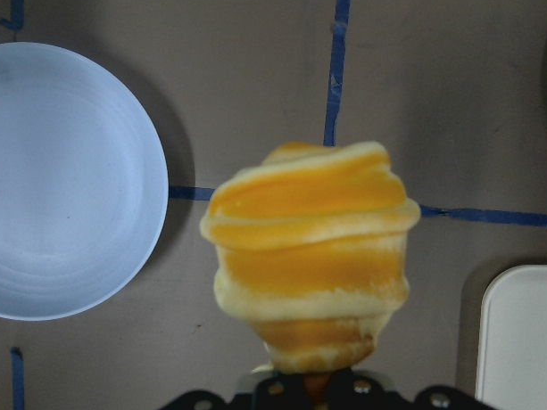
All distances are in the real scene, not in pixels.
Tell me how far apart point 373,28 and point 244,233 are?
251mm

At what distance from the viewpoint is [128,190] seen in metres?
0.326

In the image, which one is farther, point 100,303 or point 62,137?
point 100,303

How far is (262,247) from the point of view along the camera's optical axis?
0.357 ft

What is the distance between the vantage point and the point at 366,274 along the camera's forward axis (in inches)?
4.29

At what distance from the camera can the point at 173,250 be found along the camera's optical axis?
1.100 ft

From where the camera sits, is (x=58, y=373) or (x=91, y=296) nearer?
(x=91, y=296)

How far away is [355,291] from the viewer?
10.8cm

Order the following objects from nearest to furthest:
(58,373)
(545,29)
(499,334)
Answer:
(545,29), (499,334), (58,373)

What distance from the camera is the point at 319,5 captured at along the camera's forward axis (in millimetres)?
303

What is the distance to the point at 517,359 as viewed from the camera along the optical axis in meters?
0.335

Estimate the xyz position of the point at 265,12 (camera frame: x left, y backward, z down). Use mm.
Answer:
(6, -305, -142)

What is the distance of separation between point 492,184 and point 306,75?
0.165 metres

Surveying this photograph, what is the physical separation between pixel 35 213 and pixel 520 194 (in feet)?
1.249

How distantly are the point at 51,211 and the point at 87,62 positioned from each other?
0.121m

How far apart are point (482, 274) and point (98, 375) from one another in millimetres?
327

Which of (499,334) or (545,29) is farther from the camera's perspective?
(499,334)

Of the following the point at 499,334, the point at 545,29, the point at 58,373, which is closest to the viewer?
the point at 545,29

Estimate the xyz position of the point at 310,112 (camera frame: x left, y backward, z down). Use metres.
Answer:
(-0.028, -0.315, -0.070)

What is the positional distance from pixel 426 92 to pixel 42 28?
294 mm

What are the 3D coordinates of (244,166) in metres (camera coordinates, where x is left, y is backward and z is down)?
(0.023, -0.323, -0.030)

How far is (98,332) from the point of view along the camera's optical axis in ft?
1.139

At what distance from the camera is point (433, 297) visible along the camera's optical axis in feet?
1.088
